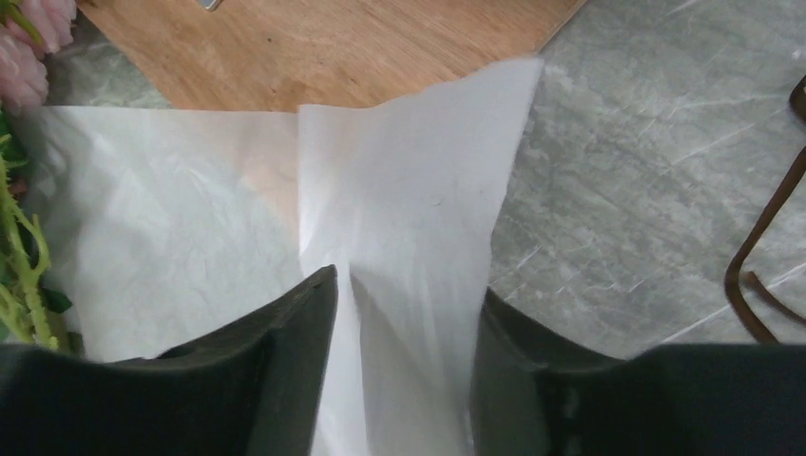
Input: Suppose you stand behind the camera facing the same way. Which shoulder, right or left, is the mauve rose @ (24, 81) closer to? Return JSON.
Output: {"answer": "left"}
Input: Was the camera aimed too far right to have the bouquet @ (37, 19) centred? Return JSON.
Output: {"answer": "yes"}
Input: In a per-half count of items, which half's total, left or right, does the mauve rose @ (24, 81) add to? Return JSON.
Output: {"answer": "left"}
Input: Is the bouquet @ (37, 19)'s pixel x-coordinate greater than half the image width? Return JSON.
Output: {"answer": "no"}
